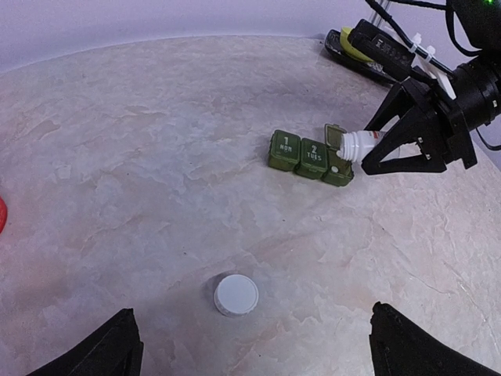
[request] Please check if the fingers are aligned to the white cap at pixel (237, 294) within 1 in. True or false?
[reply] False.
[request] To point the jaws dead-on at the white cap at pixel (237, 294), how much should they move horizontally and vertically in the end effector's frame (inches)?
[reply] Left by 0.4 in, down by 2.2 in.
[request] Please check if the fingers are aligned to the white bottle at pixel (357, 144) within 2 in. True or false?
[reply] False.
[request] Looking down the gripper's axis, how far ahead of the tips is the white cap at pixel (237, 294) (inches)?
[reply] 2.6 in.
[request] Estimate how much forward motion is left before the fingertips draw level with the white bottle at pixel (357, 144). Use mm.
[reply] 171 mm.
